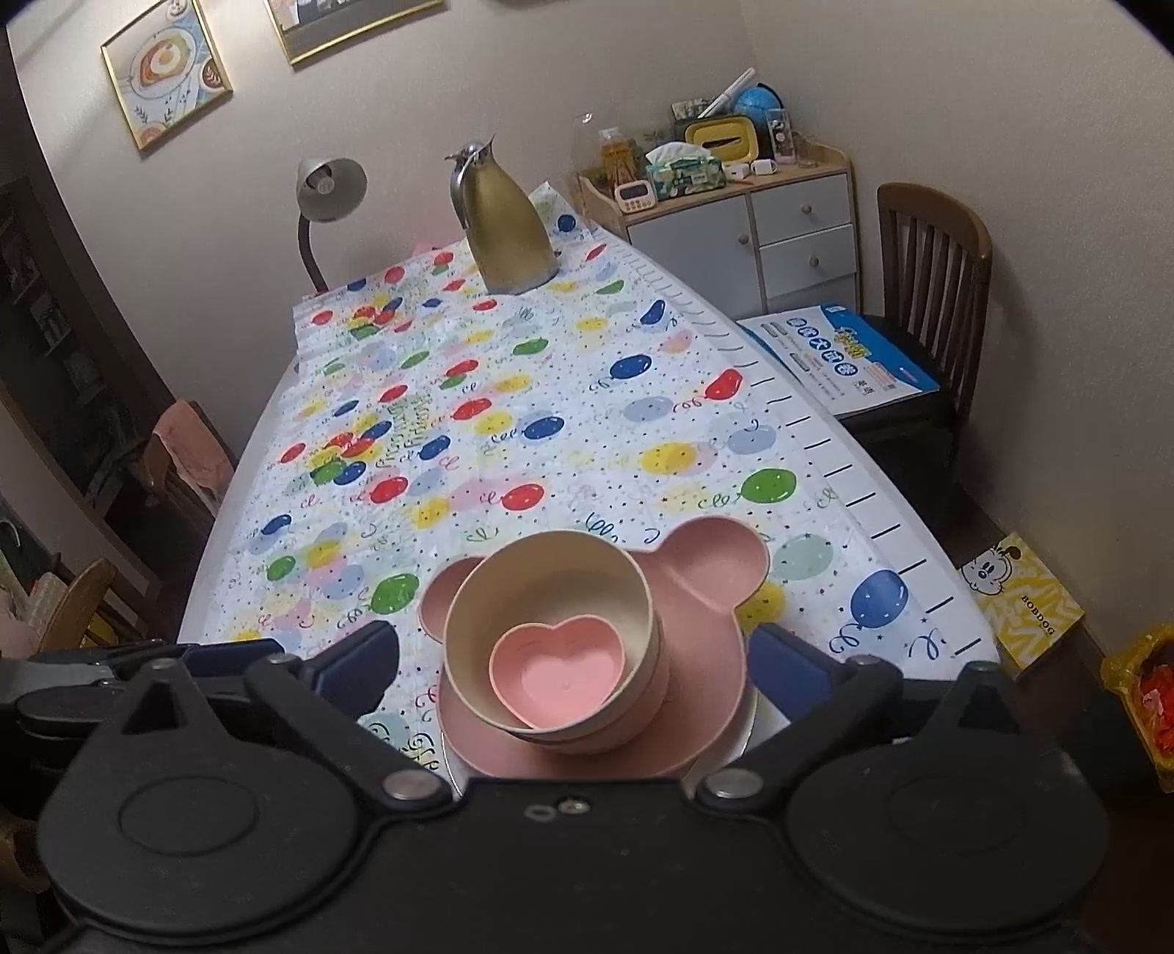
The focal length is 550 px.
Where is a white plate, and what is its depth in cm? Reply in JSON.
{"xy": [742, 726], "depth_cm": 26.8}
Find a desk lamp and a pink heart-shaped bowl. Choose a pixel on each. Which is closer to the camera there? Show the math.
Desk lamp: at (326, 195), depth ≈ 83.4 cm
Pink heart-shaped bowl: at (557, 672), depth ≈ 29.2 cm
Depths: 29.2 < 83.4
Closer: pink heart-shaped bowl
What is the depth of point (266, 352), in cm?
124.4
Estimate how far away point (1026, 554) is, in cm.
88.1
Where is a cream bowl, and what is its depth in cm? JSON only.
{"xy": [547, 579], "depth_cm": 30.8}
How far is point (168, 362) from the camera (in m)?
1.168
